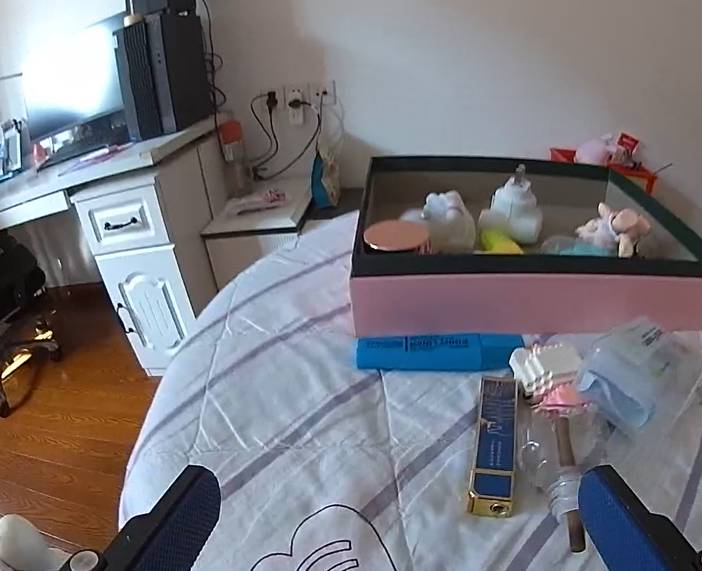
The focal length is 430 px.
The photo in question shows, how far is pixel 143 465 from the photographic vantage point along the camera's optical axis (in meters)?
0.205

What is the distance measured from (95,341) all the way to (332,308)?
165.8cm

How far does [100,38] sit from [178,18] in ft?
1.247

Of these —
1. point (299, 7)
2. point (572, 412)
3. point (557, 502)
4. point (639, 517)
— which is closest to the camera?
point (639, 517)

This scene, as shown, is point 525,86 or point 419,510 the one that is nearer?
point 419,510

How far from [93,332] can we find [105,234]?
0.781m

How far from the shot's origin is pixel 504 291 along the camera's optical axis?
25.8cm

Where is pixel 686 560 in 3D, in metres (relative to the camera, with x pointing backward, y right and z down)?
(-0.050, 0.063, 0.050)

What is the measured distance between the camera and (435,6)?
1155 mm

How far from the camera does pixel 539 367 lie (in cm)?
21.1

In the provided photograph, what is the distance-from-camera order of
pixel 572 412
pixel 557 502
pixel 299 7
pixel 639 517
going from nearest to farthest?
pixel 639 517 → pixel 557 502 → pixel 572 412 → pixel 299 7

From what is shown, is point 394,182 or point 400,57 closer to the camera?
point 394,182

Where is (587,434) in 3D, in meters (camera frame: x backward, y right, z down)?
(-0.185, 0.119, 0.072)

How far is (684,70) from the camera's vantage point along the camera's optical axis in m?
1.081

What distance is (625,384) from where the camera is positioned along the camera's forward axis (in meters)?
0.167

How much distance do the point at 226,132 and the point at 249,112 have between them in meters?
0.125

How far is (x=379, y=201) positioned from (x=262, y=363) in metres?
0.251

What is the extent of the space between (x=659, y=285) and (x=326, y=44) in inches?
51.82

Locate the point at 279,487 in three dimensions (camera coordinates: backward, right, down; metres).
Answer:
(-0.185, -0.035, 0.093)

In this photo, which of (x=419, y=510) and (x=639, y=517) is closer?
(x=639, y=517)

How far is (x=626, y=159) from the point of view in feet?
4.011

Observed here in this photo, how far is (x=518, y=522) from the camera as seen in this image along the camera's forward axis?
0.511 ft

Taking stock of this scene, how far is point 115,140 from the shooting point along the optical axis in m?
1.222
